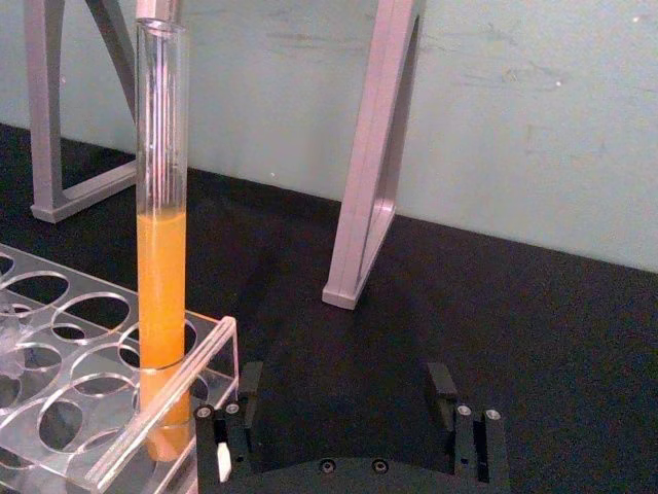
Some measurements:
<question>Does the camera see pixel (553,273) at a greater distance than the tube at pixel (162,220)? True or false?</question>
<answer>true</answer>
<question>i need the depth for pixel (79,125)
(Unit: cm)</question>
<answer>roughly 53.1cm</answer>
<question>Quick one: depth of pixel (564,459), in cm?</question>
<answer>roughly 21.6cm</answer>
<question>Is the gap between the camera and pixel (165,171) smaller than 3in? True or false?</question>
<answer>false</answer>
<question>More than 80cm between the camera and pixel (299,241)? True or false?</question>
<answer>false</answer>
